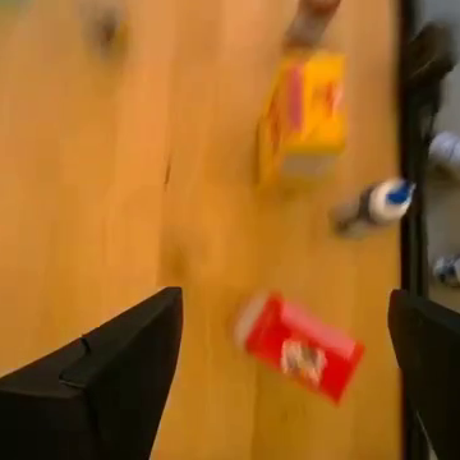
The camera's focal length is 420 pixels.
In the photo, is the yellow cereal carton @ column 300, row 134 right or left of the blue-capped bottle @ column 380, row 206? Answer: Left.
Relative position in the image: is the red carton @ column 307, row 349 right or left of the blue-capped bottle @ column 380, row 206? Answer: Left.
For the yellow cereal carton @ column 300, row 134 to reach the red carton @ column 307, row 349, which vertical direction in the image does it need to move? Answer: Down.
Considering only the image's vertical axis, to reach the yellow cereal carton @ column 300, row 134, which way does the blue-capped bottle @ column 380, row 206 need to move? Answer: Up.
